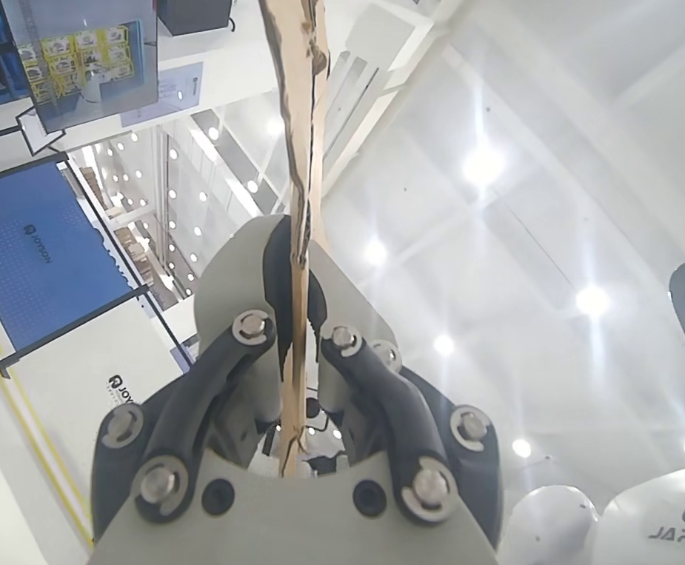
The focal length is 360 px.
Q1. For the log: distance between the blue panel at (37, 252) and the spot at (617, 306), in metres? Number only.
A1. 5.49

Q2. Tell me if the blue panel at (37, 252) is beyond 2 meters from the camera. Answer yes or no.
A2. yes

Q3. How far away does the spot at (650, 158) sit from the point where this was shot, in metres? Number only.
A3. 3.34

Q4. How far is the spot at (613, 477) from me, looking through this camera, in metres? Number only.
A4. 4.43

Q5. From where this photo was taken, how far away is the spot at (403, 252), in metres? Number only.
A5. 5.35

